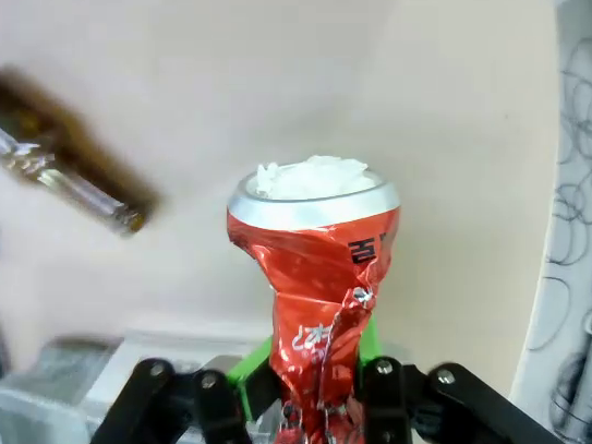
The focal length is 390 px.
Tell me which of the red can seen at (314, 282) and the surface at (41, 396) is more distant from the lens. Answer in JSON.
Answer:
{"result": "surface at (41, 396)"}
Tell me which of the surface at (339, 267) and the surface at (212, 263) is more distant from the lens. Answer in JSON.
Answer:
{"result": "surface at (212, 263)"}
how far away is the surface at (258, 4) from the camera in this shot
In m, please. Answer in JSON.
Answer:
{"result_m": 0.234}
